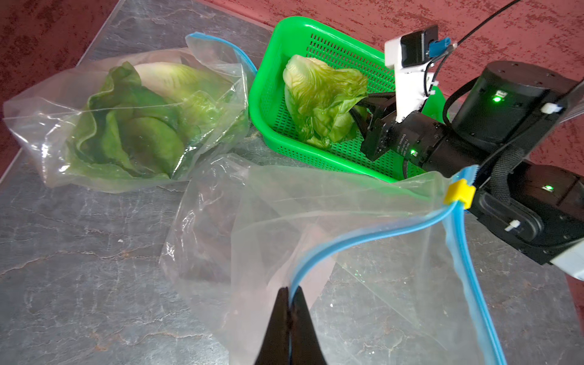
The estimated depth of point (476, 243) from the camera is 46 centimetres.
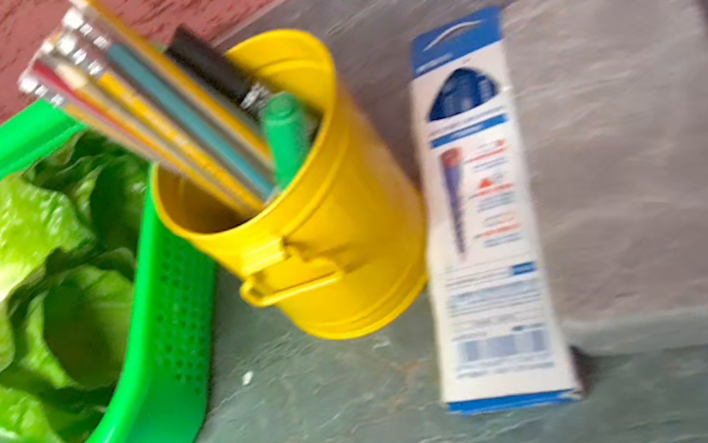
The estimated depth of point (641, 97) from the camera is 27 centimetres.
